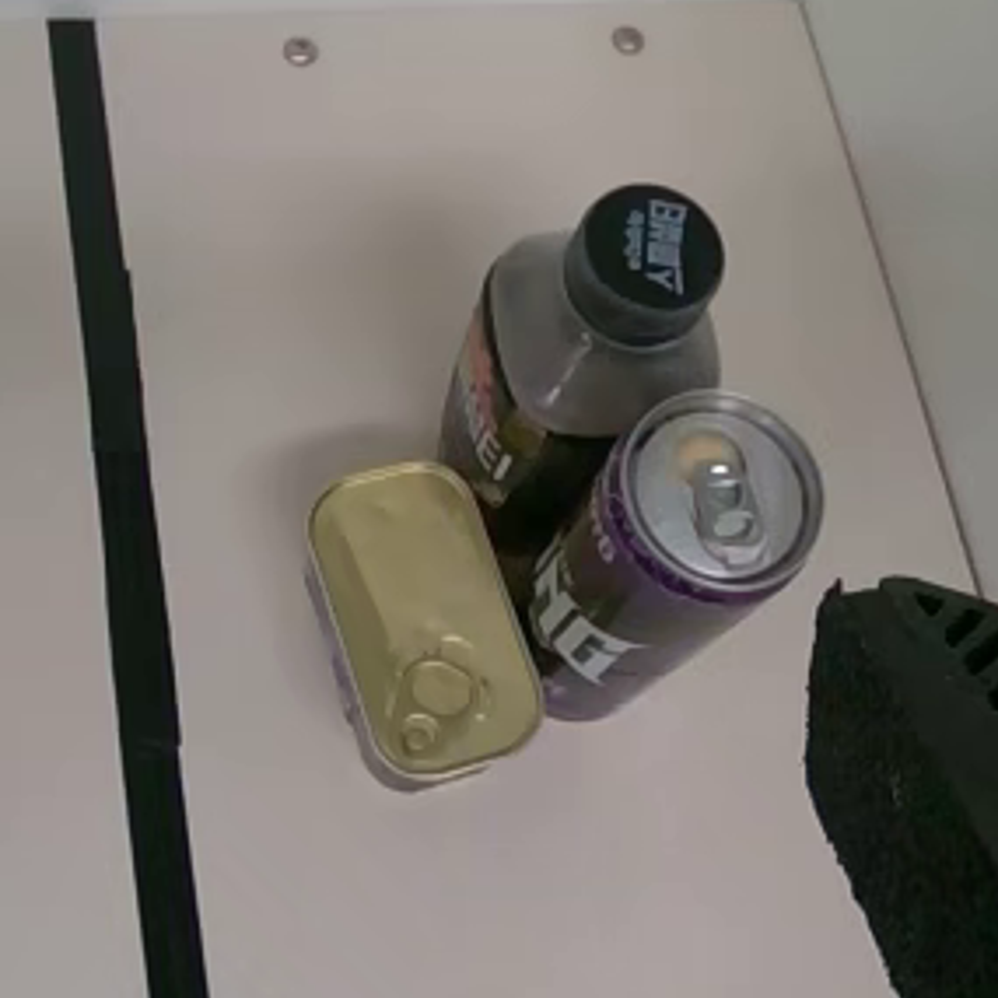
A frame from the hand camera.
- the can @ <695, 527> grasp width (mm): 51
